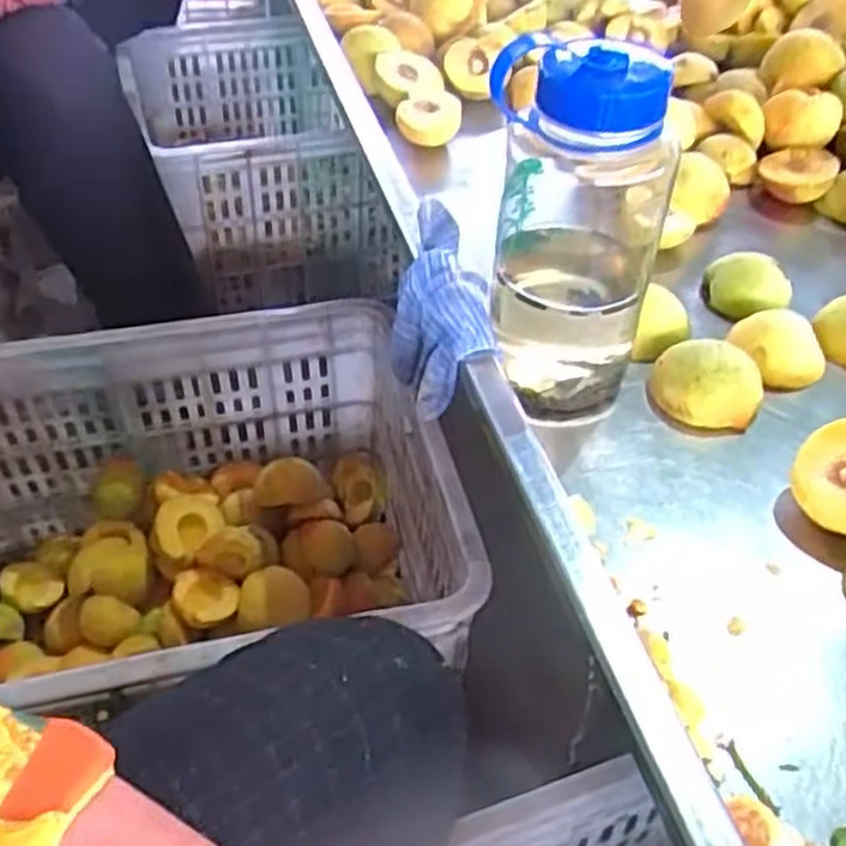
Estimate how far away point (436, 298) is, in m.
0.55
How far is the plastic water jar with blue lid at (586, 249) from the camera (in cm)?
49.6
